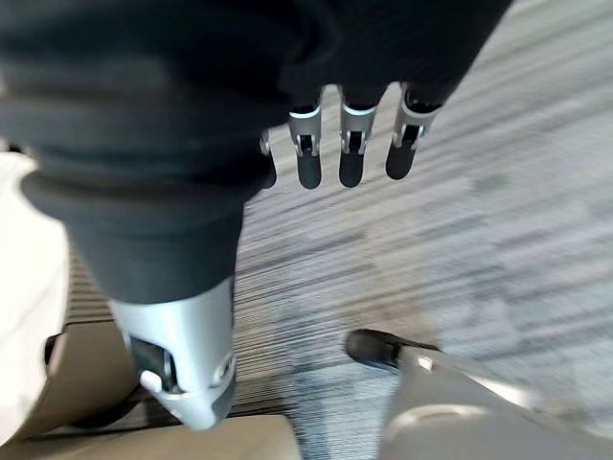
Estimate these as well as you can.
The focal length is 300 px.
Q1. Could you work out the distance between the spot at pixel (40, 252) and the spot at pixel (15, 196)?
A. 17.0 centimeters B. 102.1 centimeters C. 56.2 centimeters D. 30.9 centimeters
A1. A. 17.0 centimeters

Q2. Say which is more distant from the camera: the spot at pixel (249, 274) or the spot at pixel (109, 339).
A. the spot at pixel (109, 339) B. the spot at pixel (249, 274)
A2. B. the spot at pixel (249, 274)

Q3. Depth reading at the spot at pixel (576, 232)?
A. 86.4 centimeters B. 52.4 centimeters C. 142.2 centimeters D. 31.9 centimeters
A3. B. 52.4 centimeters

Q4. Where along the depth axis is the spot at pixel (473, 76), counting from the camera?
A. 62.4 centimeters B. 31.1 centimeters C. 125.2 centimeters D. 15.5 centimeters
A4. A. 62.4 centimeters

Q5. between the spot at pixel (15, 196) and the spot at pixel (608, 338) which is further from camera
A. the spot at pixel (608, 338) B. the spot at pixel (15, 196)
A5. B. the spot at pixel (15, 196)

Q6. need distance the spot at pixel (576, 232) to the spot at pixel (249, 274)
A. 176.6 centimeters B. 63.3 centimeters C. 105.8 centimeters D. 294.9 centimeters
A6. B. 63.3 centimeters

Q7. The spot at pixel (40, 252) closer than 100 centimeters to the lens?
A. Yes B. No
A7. A. Yes

